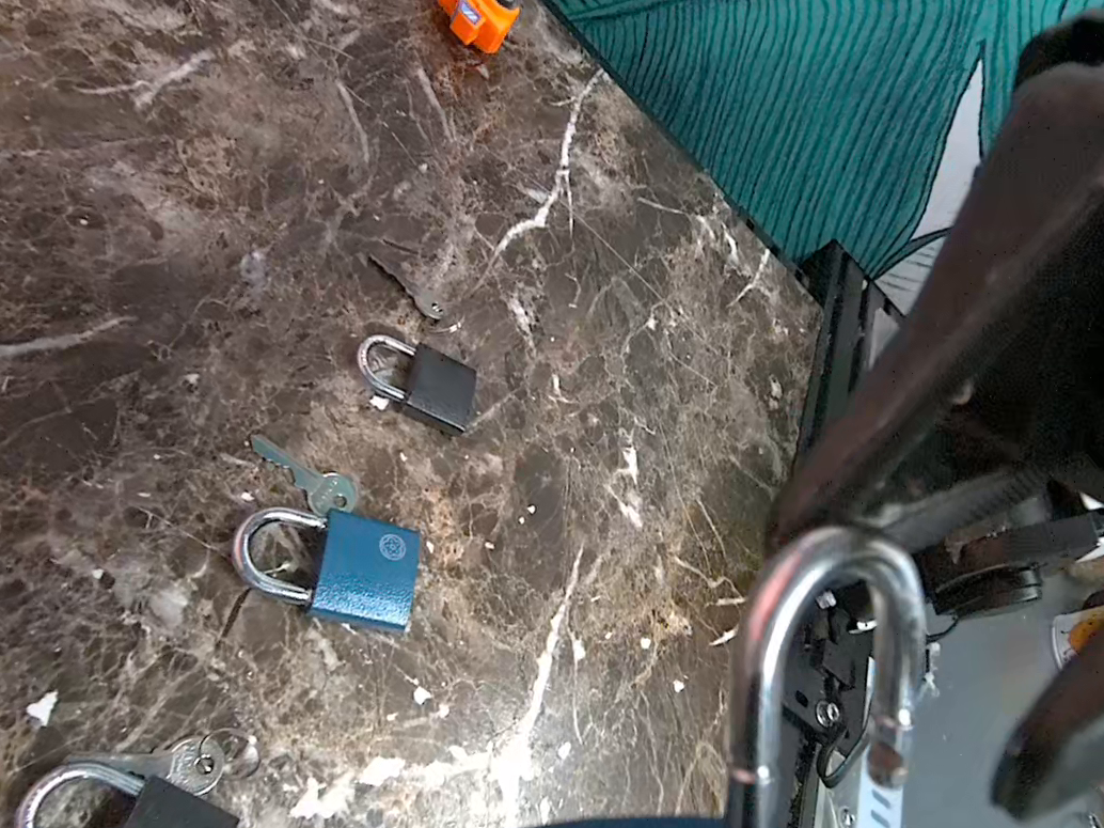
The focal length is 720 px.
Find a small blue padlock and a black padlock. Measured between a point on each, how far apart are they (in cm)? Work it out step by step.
Small blue padlock: pixel (365, 578), depth ≈ 26.1 cm
Black padlock: pixel (437, 396), depth ≈ 31.0 cm
Offset across the image ≈ 7.0 cm
Depth offset = 31.0 - 26.1 = 4.9 cm
Total distance = sqrt(offset across the image^2 + depth offset^2) = sqrt(7.0^2 + 4.9^2) = 8.5 cm
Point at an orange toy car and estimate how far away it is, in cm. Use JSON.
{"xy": [479, 4], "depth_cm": 39.6}
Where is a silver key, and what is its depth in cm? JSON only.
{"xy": [330, 489], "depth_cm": 27.7}
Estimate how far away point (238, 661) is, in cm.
24.0
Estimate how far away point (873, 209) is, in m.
0.600
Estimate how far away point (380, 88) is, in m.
0.362
